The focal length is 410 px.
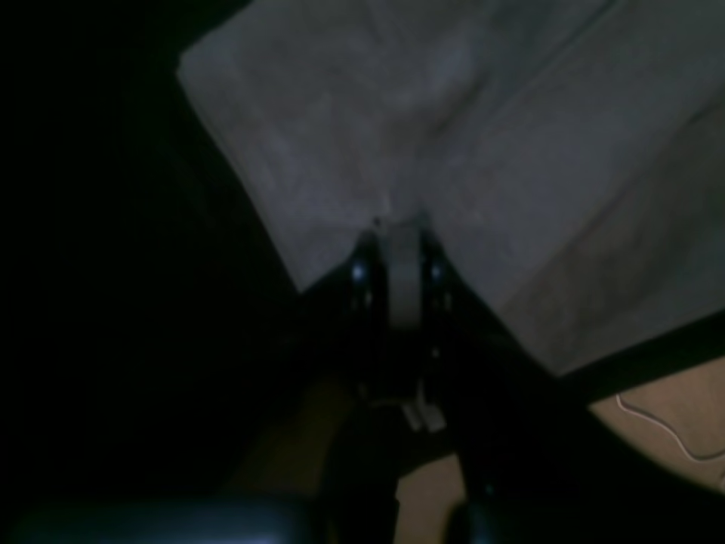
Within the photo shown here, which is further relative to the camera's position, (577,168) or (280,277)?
(280,277)

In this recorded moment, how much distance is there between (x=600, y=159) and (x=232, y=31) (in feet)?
0.451

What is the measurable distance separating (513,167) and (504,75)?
30mm

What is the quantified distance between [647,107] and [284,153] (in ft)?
0.413

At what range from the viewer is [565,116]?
13.3 centimetres

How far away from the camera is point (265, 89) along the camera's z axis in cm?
15.3

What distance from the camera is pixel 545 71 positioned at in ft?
0.431

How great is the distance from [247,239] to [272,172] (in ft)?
0.121

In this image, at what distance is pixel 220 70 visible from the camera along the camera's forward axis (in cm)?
15.4

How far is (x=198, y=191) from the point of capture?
182 mm

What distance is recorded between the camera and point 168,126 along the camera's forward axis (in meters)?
0.176

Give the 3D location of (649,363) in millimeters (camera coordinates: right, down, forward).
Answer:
(113, 36, 152)

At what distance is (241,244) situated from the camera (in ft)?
0.606

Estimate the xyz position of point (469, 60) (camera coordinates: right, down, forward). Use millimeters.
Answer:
(36, -70, 135)

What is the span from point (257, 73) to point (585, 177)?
4.79 inches

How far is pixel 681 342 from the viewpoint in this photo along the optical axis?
148 millimetres

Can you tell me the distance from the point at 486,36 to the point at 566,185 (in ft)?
0.183

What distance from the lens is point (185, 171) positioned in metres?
0.181

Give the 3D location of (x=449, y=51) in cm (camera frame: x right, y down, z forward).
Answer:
(2.9, -7.4, 13.5)
